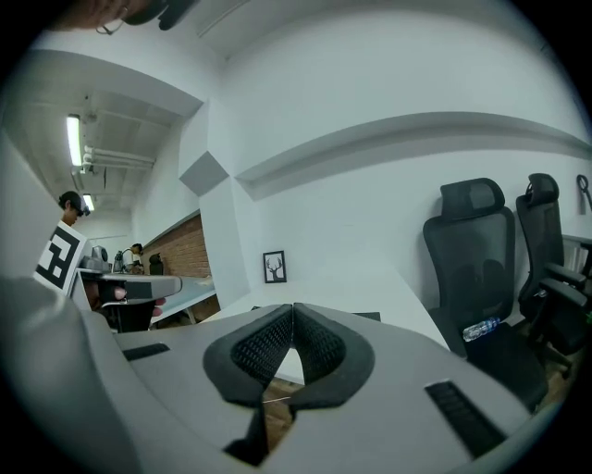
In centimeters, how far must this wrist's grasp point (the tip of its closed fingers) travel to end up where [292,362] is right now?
27.2

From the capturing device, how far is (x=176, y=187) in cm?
121.1

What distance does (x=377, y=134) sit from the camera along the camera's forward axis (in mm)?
573

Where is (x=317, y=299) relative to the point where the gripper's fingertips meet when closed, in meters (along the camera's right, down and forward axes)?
(0.104, 0.230, 0.460)

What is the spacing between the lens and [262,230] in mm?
933

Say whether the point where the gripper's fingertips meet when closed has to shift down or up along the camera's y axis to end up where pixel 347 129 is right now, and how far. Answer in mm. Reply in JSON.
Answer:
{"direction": "up", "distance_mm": 529}

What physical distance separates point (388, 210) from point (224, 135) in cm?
109.3

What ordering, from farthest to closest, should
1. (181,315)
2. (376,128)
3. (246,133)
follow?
(181,315) > (246,133) > (376,128)

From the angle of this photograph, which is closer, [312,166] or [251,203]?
[312,166]

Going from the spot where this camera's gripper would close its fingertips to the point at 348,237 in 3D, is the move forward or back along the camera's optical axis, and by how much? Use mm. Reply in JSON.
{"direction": "forward", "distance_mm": 608}

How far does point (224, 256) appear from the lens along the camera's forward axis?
858mm

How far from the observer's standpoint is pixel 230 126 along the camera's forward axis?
0.769m

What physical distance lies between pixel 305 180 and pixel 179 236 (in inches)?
68.88

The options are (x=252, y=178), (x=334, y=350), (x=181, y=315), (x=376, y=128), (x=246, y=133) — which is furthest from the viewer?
(x=181, y=315)

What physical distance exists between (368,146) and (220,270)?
1193mm

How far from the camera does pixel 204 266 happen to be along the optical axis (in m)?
1.307

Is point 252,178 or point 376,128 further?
point 252,178

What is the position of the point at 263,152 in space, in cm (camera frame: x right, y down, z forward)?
(-17.6, -44.8, 69.2)

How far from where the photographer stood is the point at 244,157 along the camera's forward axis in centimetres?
74.7

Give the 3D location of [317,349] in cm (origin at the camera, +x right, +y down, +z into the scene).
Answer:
(1.4, 7.4, 7.4)

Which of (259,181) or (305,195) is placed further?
(259,181)

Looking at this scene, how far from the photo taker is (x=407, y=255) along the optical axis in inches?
23.33

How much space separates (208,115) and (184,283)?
5.072ft

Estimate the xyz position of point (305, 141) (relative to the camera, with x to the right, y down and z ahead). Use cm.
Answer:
(4.9, -44.3, 59.5)

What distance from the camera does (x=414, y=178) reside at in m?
0.547

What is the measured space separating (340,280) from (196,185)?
1.140 metres

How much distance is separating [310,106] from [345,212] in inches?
22.73
